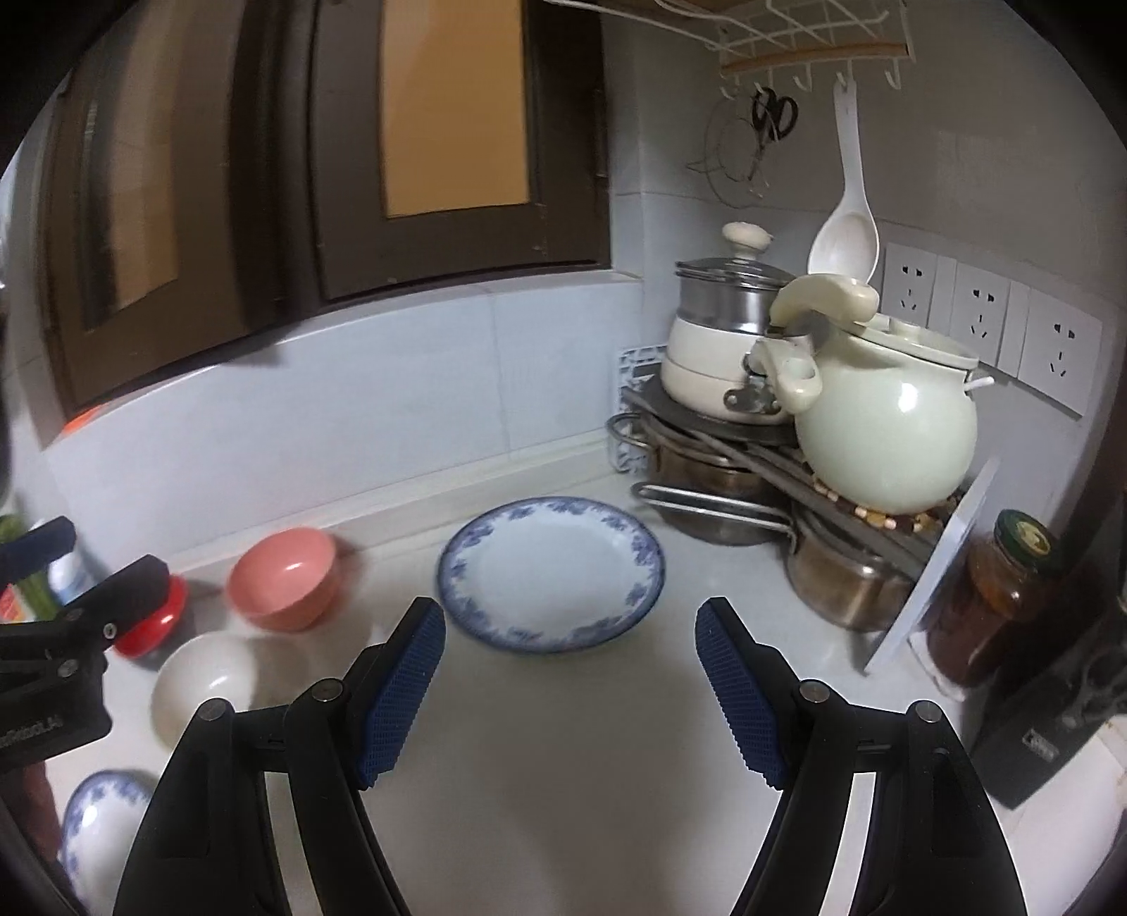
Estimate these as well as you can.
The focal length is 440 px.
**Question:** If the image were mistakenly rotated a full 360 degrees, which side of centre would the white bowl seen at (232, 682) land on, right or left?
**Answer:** left

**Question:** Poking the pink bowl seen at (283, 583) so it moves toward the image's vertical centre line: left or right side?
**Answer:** left

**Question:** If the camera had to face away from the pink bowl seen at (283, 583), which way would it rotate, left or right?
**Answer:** right

